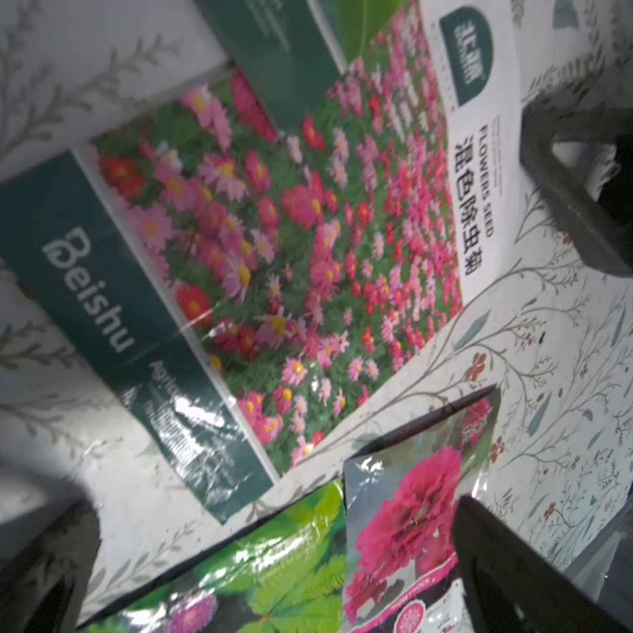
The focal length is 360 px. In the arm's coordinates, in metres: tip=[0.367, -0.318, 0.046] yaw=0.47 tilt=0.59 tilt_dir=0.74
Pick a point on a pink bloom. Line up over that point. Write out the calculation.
Pink bloom: pixel (256, 168)
Going straight down, the gripper lands at: (226, 460)
Gap right in the picture ≈ 0.012 m
Gap up in the picture ≈ 0.084 m
Picture right, in the arm's axes = (cos(yaw), sin(yaw)) = (cos(0.47), sin(0.47)) = (0.892, 0.453)
Picture up, in the arm's axes = (-sin(yaw), cos(yaw)) = (-0.453, 0.892)
Move = gap right · picture right + gap up · picture up = 0.012 · (0.892, 0.453) + 0.084 · (-0.453, 0.892) = (-0.027, 0.080) m
Target = tip + move = (0.367, -0.318) + (-0.027, 0.080) = (0.340, -0.238) m
Distance to move = √((-0.027)² + 0.080²) = 0.084 m
Lined up to begin with (within 0.02 m)? 0.084 ≥ 0.02, so no
